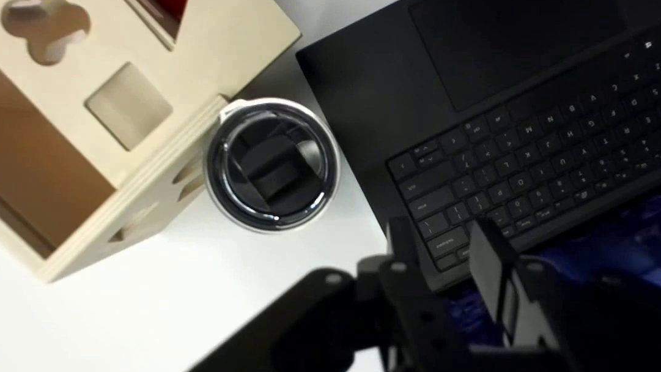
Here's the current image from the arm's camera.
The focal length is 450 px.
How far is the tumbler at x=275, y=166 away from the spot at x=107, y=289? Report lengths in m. About 0.238 m.
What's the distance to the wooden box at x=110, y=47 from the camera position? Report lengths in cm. Close to 24.1 cm.
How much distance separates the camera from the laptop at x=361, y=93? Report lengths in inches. Roughly 14.1 in from the viewpoint.
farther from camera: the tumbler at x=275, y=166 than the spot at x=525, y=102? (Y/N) N
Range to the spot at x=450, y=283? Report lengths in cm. About 37.0 cm from the camera.
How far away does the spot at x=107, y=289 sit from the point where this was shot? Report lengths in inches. The spot at x=107, y=289 sits about 15.3 in away.
